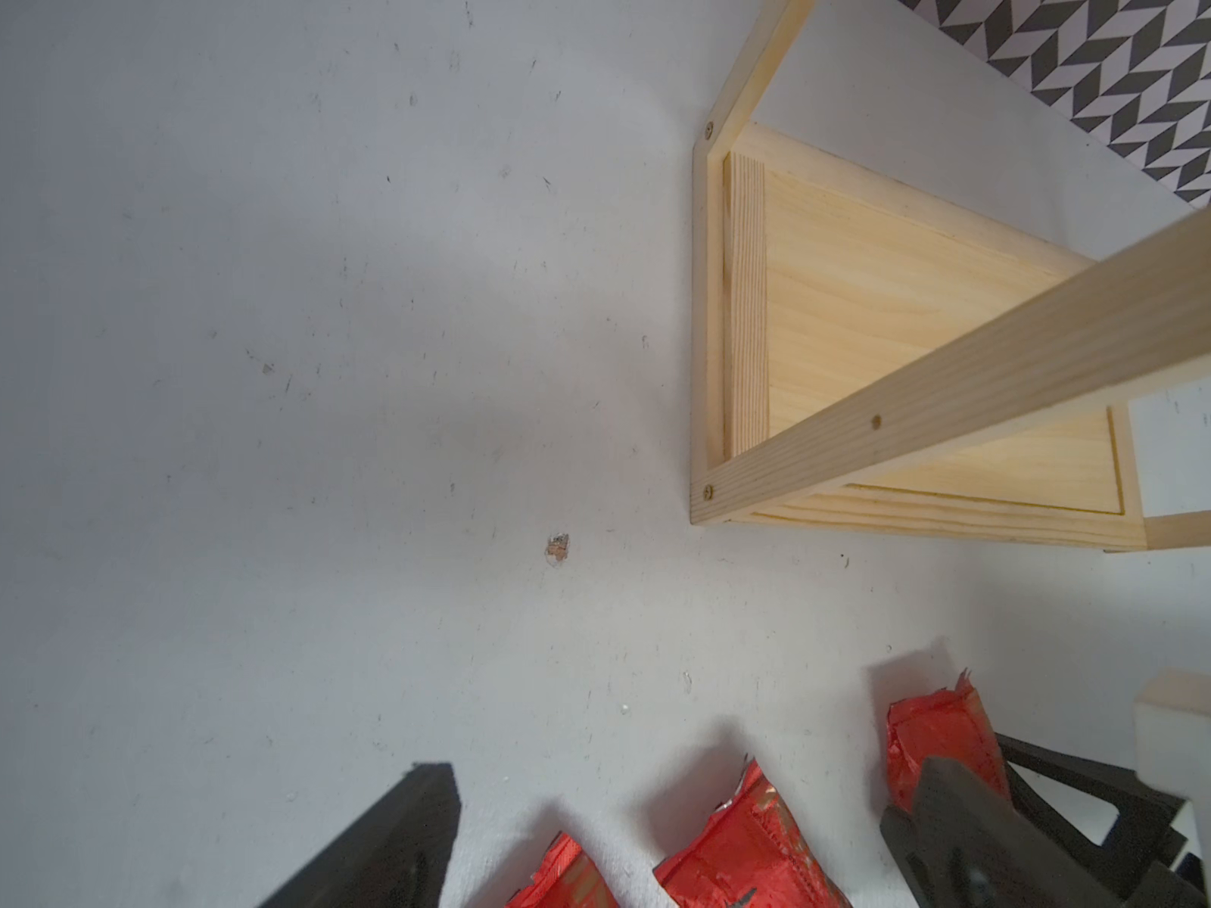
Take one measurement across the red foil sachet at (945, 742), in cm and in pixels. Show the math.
Physical size ≈ 5.0 cm
Opposite edges: (887, 751), (994, 735)
Apparent size = √((994 - 887)² + (751 - 735)²) = 108 px
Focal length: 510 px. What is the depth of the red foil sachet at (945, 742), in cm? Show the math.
Distance from the camera = focal length × physical size / apparent size = 510 × 5.0 / 108 = 23.6 cm
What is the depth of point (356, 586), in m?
0.179
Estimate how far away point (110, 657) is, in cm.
15.2
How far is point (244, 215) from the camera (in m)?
0.183
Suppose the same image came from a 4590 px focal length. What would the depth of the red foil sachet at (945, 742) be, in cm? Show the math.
Distance from the camera = focal length × physical size / apparent size = 4590 × 5.0 / 108 = 212.5 cm
